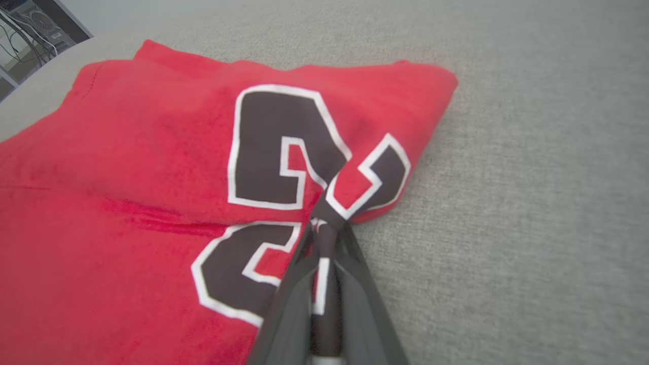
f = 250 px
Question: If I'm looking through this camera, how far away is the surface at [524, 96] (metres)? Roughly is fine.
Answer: 0.10

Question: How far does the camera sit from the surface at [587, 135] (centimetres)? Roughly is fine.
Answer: 9

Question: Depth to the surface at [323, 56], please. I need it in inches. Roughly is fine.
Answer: 6

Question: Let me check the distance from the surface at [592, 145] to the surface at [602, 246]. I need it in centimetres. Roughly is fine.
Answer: 4

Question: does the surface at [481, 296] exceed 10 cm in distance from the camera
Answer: no

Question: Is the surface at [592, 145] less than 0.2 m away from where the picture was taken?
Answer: yes

